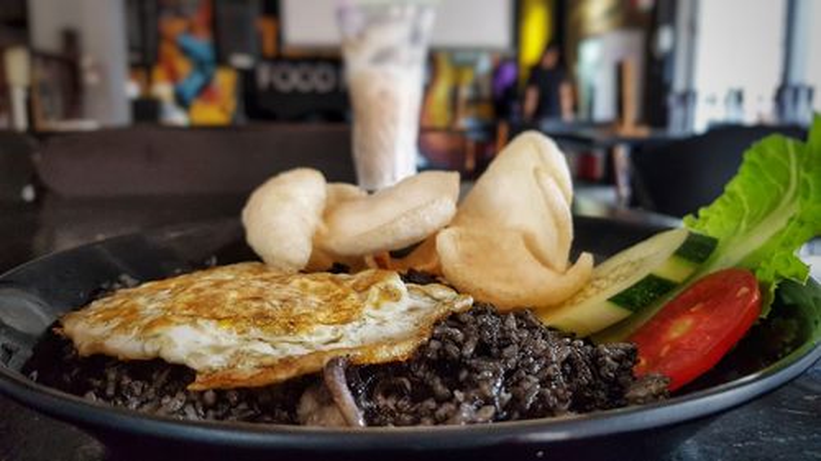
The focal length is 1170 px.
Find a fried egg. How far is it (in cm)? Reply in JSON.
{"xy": [261, 322], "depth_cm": 33.0}
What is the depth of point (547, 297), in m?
0.378
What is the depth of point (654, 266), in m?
0.380
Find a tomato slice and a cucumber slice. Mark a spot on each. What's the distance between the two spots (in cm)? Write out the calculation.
Tomato slice: at (698, 327), depth ≈ 34.8 cm
Cucumber slice: at (631, 281), depth ≈ 37.8 cm
Offset in the image plane ≈ 1.9 cm
Depth offset = 37.8 − 34.8 = 3.0 cm
Distance = √(offset in the image plane² + depth offset²) = √(1.9² + 3.0²) = 3.6 cm
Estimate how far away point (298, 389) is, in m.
0.314
